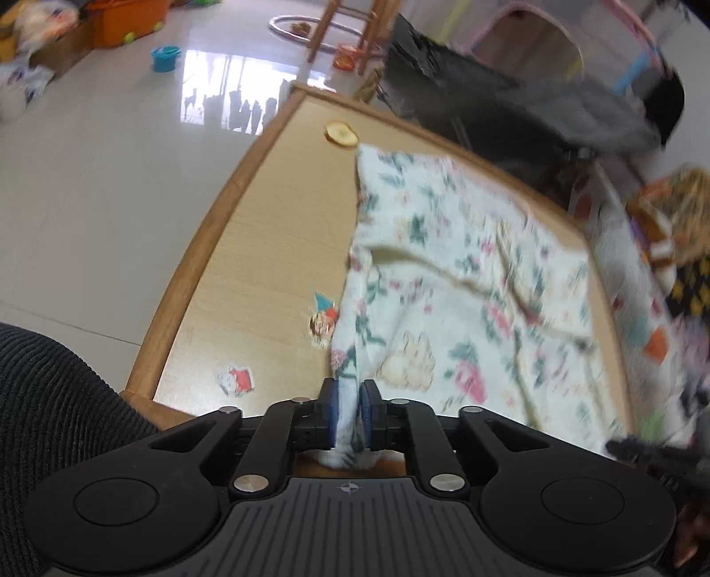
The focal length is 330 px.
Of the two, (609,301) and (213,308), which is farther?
(609,301)

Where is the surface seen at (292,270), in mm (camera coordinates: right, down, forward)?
(-37, -25, 207)

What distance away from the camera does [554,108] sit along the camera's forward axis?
0.796 meters

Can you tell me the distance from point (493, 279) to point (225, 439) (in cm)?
25.0

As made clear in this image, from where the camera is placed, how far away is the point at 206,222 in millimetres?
198

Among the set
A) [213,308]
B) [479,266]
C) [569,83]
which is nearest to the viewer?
[213,308]

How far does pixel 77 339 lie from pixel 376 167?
0.649 metres

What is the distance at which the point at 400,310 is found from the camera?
0.207 meters

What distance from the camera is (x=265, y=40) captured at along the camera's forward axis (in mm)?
1422

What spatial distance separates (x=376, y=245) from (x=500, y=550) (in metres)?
0.192

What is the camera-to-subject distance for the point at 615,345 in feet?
1.069

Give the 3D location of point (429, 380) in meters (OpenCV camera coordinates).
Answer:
(0.048, 0.044, 0.196)

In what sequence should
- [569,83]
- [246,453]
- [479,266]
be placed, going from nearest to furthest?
[246,453]
[479,266]
[569,83]

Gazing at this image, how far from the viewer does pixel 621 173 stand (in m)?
1.199

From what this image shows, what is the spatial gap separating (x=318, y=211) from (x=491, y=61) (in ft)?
4.784

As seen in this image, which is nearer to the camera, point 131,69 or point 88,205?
point 88,205

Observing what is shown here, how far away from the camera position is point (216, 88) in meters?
1.026

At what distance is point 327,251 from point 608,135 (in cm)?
92.2

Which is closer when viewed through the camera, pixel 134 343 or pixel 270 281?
pixel 270 281

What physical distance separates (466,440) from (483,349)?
15.3cm

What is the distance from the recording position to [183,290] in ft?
0.566

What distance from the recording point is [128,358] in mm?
532

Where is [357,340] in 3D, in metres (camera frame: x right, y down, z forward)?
(0.004, 0.017, 0.180)
